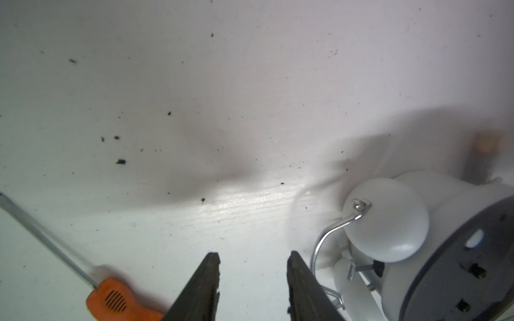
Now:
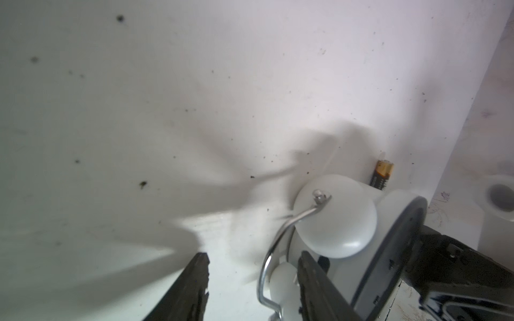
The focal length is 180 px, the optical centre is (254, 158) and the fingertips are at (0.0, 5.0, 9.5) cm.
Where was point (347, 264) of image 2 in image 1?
[399, 267]
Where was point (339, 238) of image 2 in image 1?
[387, 243]
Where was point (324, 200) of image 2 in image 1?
[364, 208]
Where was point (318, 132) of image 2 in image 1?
[359, 137]
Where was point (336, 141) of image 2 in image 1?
[392, 137]
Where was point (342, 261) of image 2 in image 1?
[394, 264]
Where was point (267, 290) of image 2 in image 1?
[331, 279]
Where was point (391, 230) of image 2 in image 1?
[454, 234]
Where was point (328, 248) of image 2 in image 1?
[377, 252]
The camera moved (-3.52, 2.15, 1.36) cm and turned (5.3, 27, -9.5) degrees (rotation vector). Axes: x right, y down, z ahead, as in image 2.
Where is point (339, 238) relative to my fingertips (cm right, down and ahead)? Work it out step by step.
Match in image 1: (387, 243)
Lens distortion: small
With the camera's turn undone = (387, 243) rotated by (-5.3, -27, 9.5) degrees = (273, 259)
Shift in x = 273 - 339 = -66 px
Pixels from centre = 273 - 254 = 19 px
Depth = (focal length × move right - pixels from centre × move ahead) / shift = (180 × (-3.52) - 19 × 1.36) / (-66) = (-633.6 - 25.84) / (-66) = -659.44 / (-66) = 10.0 cm
Right of the camera ≈ 4.8 cm
Down from the camera ≈ 4.2 cm
From the fingertips = (right, down, depth) - fingertips = (4.8, 4.2, 10.0) - (0.0, 5.0, 9.5) = (4.8, -0.8, 0.5) cm
Between the fingers? maybe
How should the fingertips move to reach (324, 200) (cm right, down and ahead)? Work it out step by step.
Match in image 1: (364, 208)
Lens distortion: small
With the camera's turn undone = (364, 208) rotated by (-5.3, -27, 9.5) degrees = (260, 227)
Shift in x = 260 - 324 = -64 px
Pixels from centre = 260 - 254 = 6 px
Depth = (focal length × move right - pixels from centre × move ahead) / shift = (180 × (-3.52) - 6 × 1.36) / (-64) = (-633.6 - 8.16) / (-64) = -641.76 / (-64) = 10.0 cm
Right of the camera = (x - centre x) × depth / focal length = (324 - 254) × 10.0 / 180 = 3.9 cm
Down from the camera = (y - centre y) × depth / focal length = (200 - 158) × 10.0 / 180 = 2.3 cm
From the fingertips = (right, down, depth) - fingertips = (3.9, 2.3, 10.0) - (0.0, 5.0, 9.5) = (3.9, -2.7, 0.5) cm
Between the fingers? no
